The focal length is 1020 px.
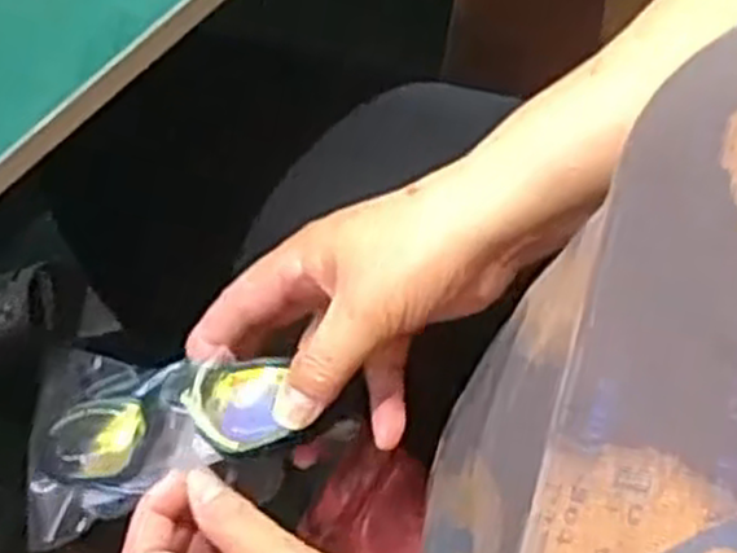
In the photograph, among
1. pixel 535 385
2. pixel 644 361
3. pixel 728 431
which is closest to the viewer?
pixel 728 431

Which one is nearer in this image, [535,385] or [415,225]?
[535,385]

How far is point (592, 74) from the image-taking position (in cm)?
42.3

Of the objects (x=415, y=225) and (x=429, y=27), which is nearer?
(x=415, y=225)

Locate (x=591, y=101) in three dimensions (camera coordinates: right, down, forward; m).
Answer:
(0.089, -0.070, 0.414)

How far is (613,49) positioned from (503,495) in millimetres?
188

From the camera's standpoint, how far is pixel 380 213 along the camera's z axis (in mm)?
432

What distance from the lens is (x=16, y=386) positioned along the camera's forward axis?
113.3 centimetres

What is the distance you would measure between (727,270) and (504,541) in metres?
0.148

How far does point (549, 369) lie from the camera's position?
1.152 feet

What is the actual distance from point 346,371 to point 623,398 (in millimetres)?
193

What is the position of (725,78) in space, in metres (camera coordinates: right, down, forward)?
(0.091, -0.051, 0.263)

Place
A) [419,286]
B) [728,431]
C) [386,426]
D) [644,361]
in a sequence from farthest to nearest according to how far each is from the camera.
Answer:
[386,426] > [419,286] > [644,361] > [728,431]

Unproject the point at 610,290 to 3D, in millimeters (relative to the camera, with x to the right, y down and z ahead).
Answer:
(62, 4, 266)

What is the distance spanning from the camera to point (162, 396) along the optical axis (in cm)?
44.5

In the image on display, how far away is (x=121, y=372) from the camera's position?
469 mm

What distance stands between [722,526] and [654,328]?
5.1cm

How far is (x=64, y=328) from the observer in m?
1.130

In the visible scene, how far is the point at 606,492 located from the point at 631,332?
1.58 inches

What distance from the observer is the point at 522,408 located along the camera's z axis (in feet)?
1.203

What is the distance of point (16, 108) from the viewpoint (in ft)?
1.241

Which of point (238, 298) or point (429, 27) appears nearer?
point (238, 298)

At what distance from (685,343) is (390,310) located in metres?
0.193
